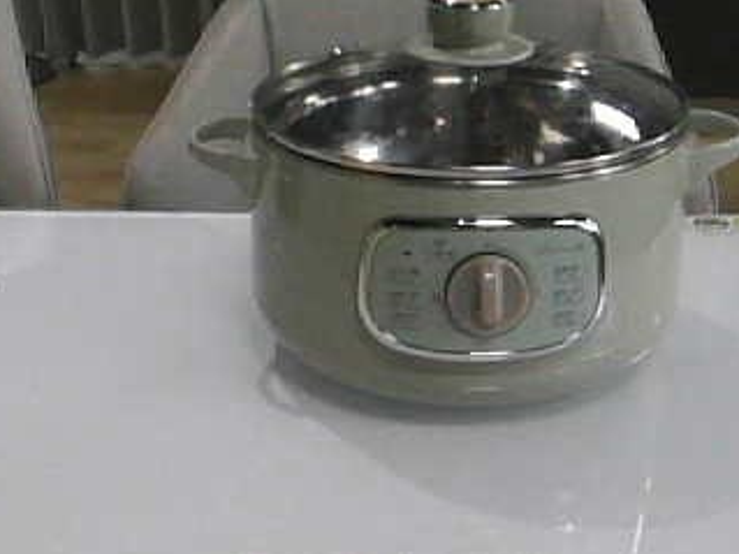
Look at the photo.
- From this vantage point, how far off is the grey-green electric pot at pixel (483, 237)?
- 53 cm
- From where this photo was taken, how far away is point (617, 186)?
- 55 cm
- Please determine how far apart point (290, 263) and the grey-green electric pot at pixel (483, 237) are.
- 11 cm
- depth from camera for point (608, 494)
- 54 cm
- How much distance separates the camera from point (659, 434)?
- 58 cm
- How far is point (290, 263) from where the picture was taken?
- 59 cm
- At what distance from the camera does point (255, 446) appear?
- 58 cm
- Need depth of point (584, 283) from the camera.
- 55 cm
